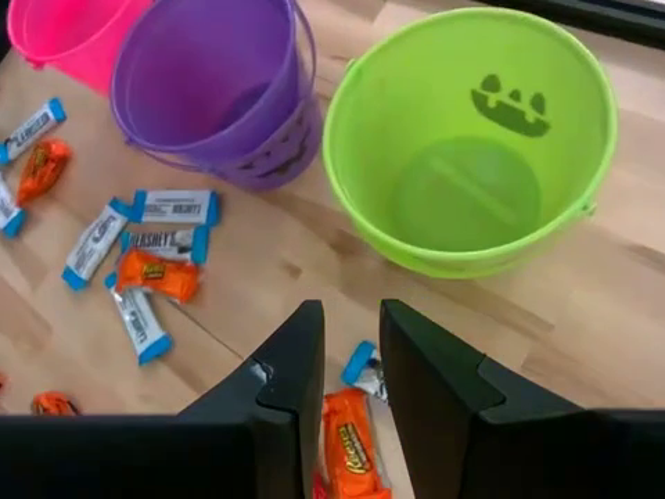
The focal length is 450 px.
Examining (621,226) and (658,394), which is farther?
(621,226)

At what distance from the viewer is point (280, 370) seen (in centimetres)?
7.0

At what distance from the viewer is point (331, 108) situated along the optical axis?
0.846 ft

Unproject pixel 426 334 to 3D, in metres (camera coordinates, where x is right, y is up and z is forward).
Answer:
(0.017, -0.016, 0.086)

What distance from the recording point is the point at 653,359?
283 mm

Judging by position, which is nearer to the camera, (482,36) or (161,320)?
(482,36)

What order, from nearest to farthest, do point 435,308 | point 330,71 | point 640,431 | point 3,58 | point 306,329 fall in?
point 640,431 < point 306,329 < point 435,308 < point 330,71 < point 3,58

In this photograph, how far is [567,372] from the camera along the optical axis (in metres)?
0.29

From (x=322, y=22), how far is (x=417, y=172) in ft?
0.61

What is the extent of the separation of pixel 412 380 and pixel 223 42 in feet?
1.19

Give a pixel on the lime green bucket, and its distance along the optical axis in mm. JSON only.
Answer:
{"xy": [471, 136], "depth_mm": 346}

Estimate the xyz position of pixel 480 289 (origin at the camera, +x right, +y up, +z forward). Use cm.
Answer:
(10.4, -2.8, 32.4)

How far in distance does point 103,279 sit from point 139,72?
19.6cm

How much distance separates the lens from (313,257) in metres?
0.37

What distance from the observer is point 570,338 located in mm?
300

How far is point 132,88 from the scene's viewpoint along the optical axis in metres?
0.34

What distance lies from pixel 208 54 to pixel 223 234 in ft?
0.50

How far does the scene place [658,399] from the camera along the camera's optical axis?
27.7 centimetres
